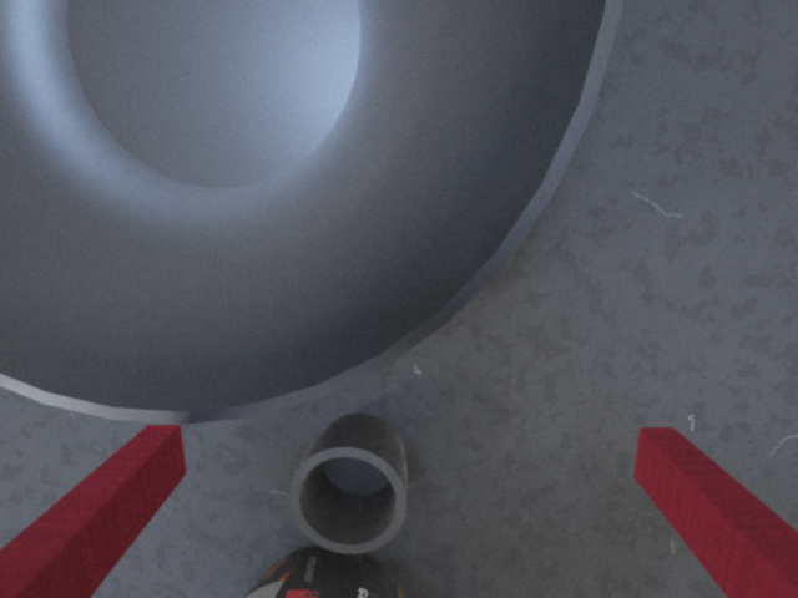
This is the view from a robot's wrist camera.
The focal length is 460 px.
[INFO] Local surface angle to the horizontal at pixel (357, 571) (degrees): 75 deg
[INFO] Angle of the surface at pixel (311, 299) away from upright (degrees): 45 deg
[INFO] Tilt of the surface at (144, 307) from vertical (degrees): 45 deg
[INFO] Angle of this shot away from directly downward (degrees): 12 deg
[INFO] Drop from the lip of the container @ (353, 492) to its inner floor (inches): 0.8 in
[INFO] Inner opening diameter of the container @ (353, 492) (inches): 1.0 in
